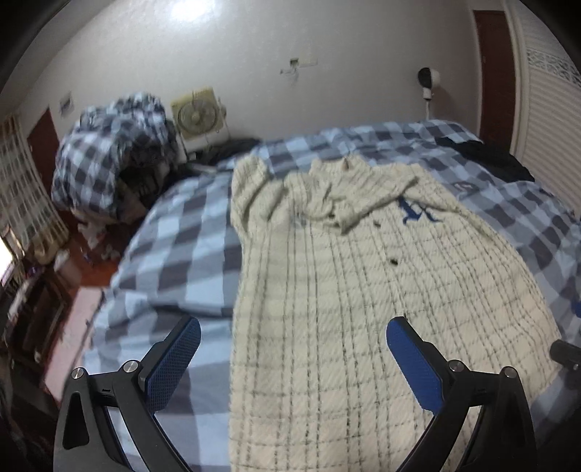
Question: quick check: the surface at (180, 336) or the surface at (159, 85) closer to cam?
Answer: surface at (180, 336)

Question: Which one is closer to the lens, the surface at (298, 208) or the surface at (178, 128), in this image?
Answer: surface at (298, 208)

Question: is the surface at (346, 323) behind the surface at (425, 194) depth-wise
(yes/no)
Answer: No.

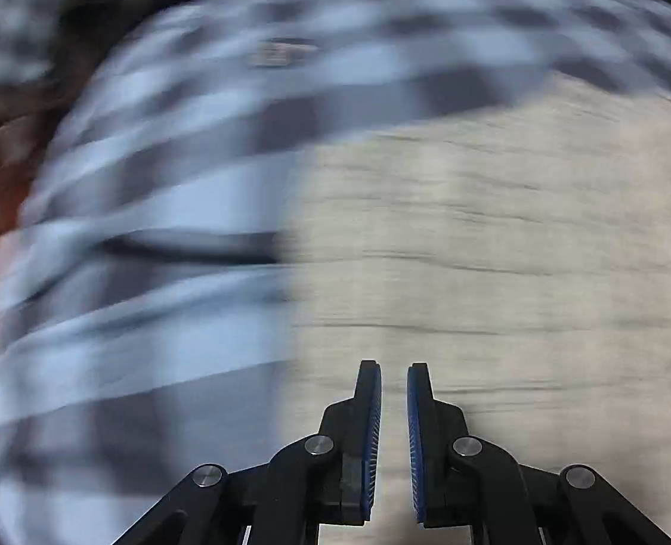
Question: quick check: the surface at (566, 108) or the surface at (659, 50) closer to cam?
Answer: surface at (566, 108)

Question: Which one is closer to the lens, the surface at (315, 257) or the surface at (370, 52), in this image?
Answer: surface at (315, 257)

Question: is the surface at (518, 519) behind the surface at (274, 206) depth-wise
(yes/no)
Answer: No.

